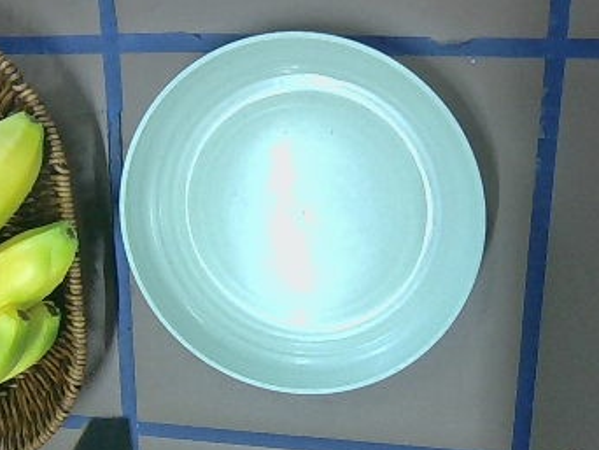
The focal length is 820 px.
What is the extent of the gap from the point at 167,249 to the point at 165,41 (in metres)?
0.115

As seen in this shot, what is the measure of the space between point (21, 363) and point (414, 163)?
238 millimetres

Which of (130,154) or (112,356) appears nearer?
(130,154)

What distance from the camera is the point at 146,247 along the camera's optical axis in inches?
18.08

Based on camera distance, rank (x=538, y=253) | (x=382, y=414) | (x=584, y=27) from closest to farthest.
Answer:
(x=584, y=27) < (x=538, y=253) < (x=382, y=414)

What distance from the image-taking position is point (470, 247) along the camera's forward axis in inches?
16.86

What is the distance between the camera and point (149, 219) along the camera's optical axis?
1.503 feet

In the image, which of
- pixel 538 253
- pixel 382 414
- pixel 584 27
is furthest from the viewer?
pixel 382 414

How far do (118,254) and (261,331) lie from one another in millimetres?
98

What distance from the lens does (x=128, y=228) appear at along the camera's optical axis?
454 millimetres

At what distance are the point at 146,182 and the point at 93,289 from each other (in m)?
0.087

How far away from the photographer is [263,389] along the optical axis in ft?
1.619

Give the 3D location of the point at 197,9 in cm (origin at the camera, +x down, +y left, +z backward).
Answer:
(-11.6, 5.5, -44.3)

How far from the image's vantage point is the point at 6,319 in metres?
0.427

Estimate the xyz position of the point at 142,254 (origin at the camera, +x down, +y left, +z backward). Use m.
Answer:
(0.017, 0.087, -0.459)

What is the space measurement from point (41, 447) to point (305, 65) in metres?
0.302

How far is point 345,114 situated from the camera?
0.434 m

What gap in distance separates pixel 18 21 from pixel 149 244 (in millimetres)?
145

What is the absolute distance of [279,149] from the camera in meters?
0.446

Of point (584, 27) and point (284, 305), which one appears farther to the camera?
point (284, 305)

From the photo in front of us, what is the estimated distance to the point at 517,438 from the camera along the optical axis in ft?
1.547

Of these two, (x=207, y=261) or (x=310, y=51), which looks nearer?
(x=310, y=51)

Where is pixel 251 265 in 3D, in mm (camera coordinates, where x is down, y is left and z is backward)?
(23, 27, -465)
